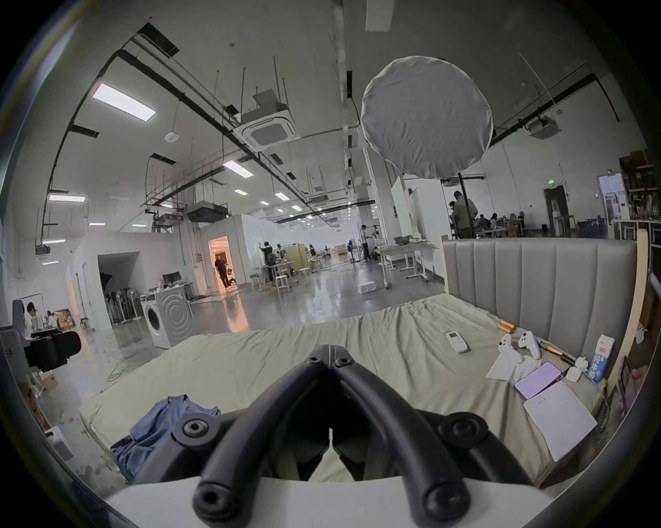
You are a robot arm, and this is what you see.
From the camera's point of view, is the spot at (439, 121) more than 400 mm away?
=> yep
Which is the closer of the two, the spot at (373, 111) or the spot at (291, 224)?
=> the spot at (373, 111)
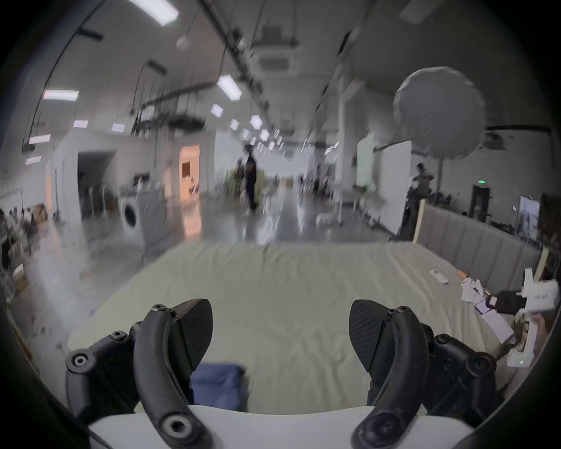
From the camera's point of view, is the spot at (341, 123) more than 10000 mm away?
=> nope
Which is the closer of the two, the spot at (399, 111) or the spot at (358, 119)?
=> the spot at (399, 111)
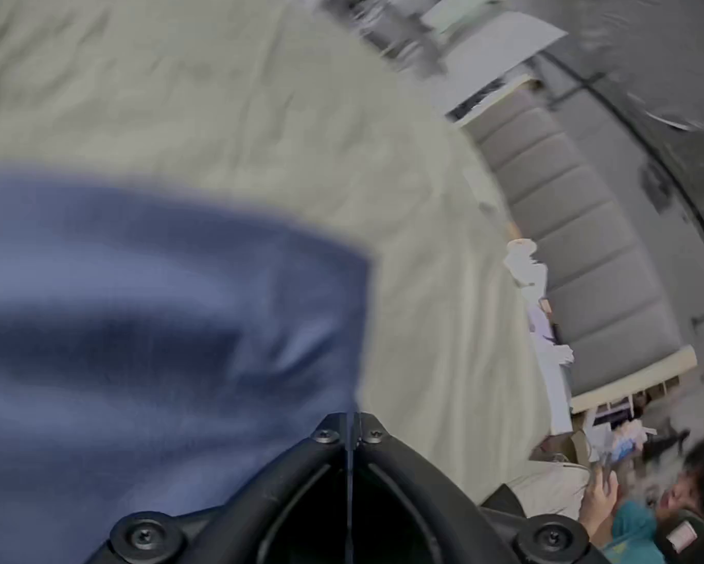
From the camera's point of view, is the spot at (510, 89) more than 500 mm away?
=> yep
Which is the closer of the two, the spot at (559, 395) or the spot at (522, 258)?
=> the spot at (559, 395)
